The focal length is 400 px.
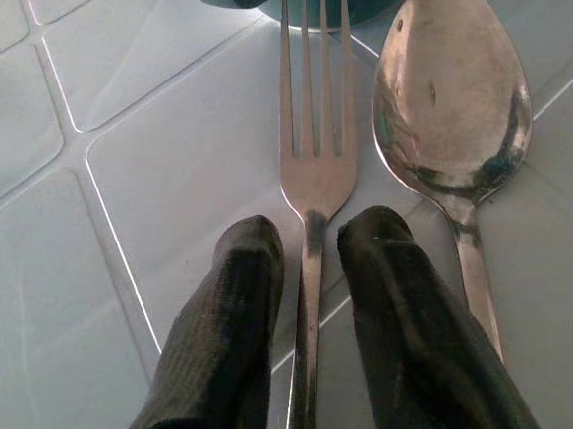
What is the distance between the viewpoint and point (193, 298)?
0.07 meters

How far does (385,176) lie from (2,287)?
0.12 metres

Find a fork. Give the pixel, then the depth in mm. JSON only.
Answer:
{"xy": [318, 182], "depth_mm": 114}

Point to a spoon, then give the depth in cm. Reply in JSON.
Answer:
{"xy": [453, 96], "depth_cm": 11.1}

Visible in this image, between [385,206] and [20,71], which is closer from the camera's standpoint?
[385,206]

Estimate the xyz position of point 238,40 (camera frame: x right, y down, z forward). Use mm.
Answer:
(-17, -63, 142)

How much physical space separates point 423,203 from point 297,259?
37 mm

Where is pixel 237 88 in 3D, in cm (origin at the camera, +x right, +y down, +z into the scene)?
(-1.6, -4.2, 13.0)

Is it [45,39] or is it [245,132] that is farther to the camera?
[45,39]

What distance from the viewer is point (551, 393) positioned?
3.19 inches

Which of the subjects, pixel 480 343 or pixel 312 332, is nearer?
pixel 480 343

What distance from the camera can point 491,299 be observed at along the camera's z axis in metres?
0.10

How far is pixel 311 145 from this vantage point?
0.12 m

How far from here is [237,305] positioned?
65mm

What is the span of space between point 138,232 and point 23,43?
0.12 m

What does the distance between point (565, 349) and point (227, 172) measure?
95mm

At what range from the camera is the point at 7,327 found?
111mm

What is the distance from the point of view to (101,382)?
0.10 metres

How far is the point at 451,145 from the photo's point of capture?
110mm
